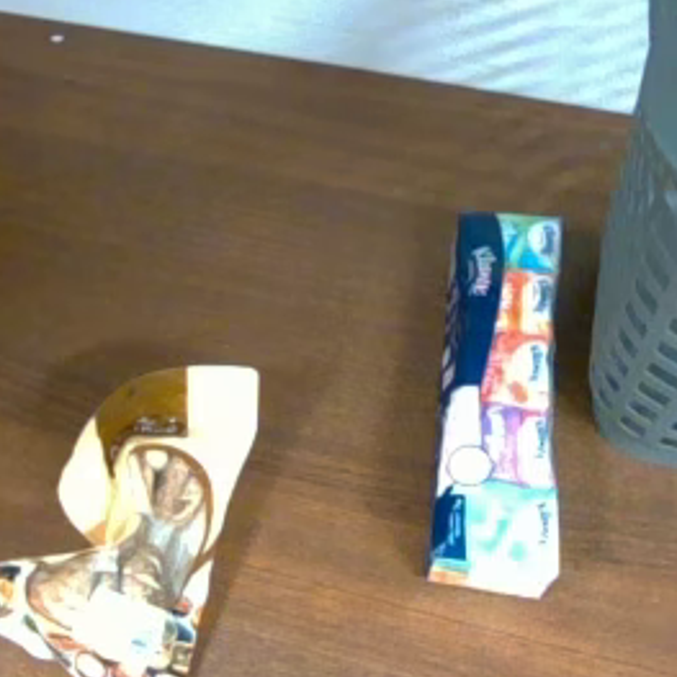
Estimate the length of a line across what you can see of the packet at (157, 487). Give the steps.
Real span ≈ 20.0 cm
Edges: (52, 660), (231, 368)
Span in pixels = √((231 − 52)² + (660 − 368)²) = 342 px
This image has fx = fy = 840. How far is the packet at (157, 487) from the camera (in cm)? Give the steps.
Depth = focal length × real span ÷ span in pixels = 840 × 20.0 ÷ 342 = 49.1 cm
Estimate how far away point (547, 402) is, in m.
0.52
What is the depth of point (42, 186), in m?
0.70
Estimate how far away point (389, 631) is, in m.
0.51
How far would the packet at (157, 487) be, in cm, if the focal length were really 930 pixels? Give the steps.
Depth = focal length × real span ÷ span in pixels = 930 × 20.0 ÷ 342 = 54.4 cm
